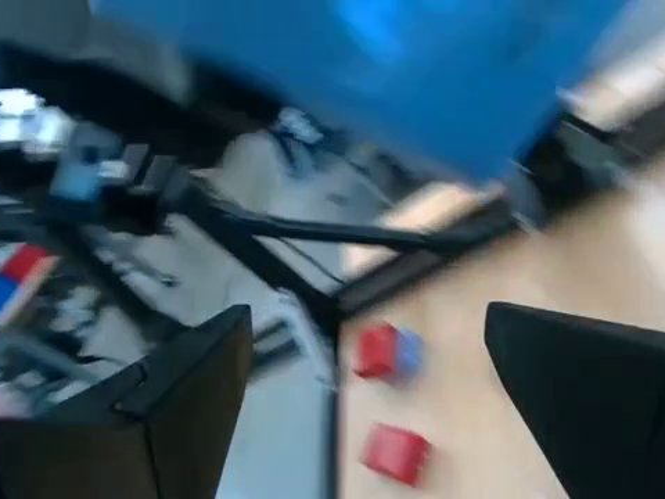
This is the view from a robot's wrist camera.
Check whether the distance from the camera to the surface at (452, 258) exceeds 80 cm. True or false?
false
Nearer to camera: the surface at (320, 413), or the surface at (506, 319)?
the surface at (506, 319)
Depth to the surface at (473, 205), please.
61.2 cm
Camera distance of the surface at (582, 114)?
59.9 cm
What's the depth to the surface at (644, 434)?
6.1 cm
